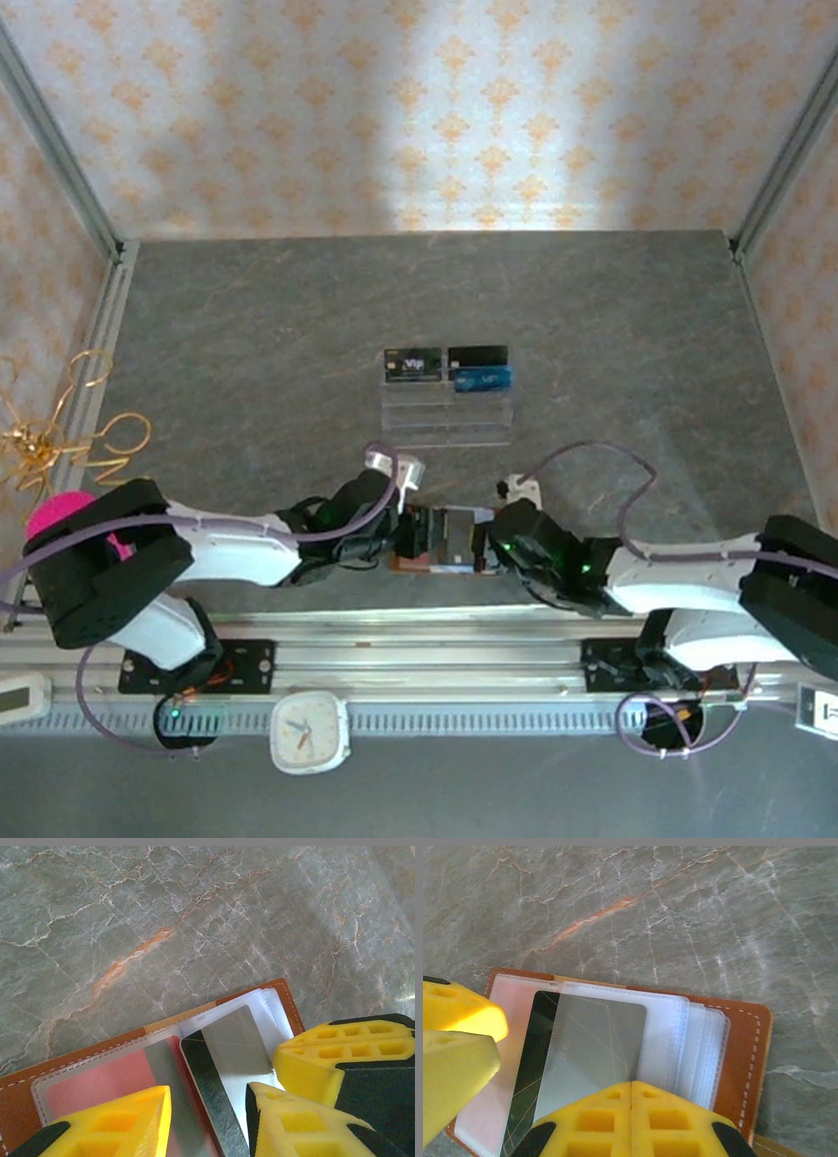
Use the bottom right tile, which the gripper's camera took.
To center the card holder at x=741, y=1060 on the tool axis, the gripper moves 3cm to the right and 2cm up.
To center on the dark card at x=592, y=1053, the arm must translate left.
